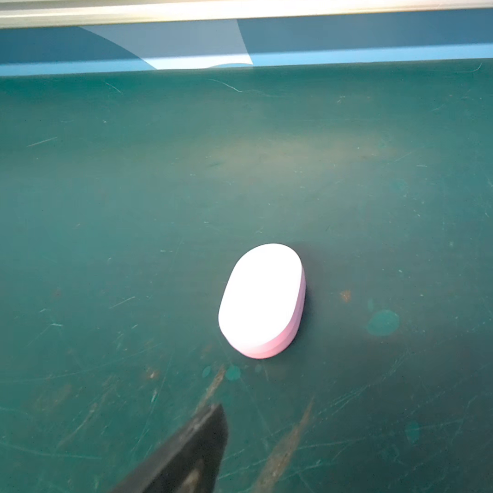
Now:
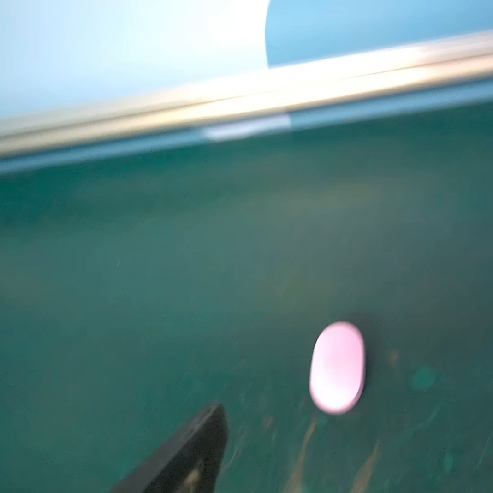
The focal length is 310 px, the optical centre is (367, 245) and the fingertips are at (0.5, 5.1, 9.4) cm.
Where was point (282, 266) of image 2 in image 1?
[212, 190]
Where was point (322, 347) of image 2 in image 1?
[243, 268]
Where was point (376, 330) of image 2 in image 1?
[324, 263]
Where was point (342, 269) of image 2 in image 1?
[288, 197]
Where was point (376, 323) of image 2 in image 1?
[325, 256]
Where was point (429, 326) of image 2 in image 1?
[393, 262]
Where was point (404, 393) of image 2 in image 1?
[355, 340]
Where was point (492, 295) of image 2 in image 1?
[474, 234]
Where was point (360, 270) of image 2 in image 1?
[311, 200]
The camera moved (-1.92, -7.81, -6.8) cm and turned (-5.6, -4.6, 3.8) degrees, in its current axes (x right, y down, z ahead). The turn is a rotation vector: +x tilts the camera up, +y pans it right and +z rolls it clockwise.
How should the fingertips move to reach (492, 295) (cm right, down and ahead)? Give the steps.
Same point in image 1: (474, 234)
Lens distortion: small
Corrected for the turn = (474, 234) rotated by (5.6, 4.6, -3.8) degrees = (502, 194)
Parallax in y = 194 - 295 = -101 px
Pixels from centre = 194 - 245 = -51 px
Depth = (focal length × move down - pixels from centre × move ahead) / parallax = (310 × (-7.81) - (-51) × (-6.8)) / (-101) = (-2421.1 - 346.8) / (-101) = -2767.9 / (-101) = 27.4 cm
Right of the camera ≈ 11.1 cm
Down from the camera ≈ 4.2 cm
Offset = (right, down, depth) - fingertips = (11.1, 4.2, 27.4) - (0.5, 5.1, 9.4) = (10.6, -0.9, 18.0) cm
Would the fingertips close on that exact spot? no
